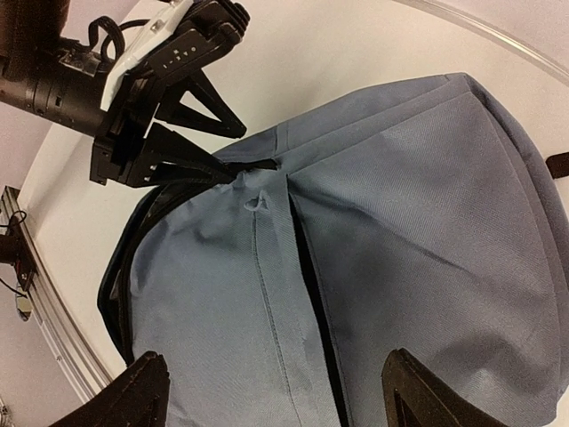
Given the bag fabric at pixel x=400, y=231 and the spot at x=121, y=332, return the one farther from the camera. the spot at x=121, y=332
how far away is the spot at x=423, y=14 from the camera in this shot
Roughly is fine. 32 centimeters
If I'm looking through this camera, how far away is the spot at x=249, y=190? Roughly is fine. 25 centimeters
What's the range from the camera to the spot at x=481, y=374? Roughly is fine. 14 centimeters
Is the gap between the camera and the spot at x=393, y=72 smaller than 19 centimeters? no
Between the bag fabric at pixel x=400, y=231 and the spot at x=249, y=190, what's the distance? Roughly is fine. 13 centimeters
